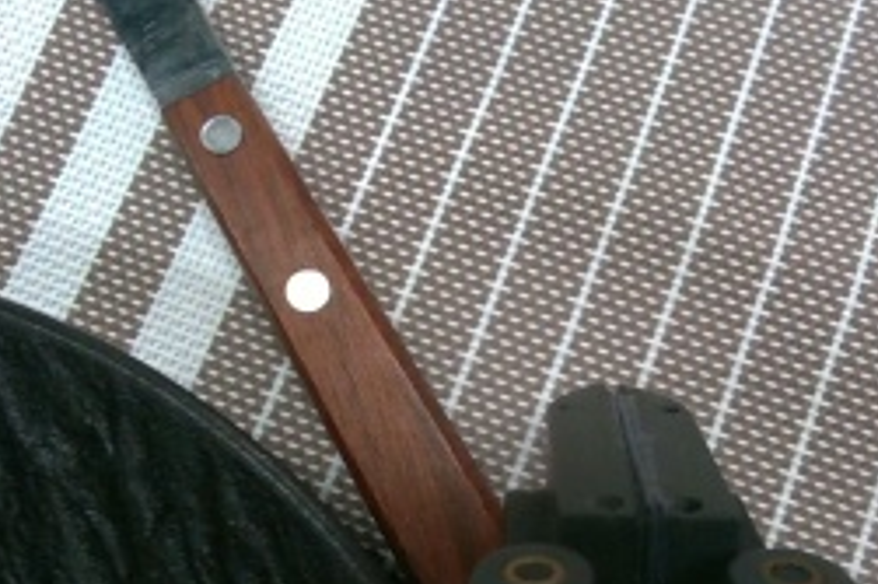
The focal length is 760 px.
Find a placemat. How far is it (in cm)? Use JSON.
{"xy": [872, 215], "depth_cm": 12.0}
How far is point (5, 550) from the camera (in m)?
0.094
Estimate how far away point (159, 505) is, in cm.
9.1
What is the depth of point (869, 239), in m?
0.119
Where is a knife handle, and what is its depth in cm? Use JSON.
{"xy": [421, 484], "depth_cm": 10.4}
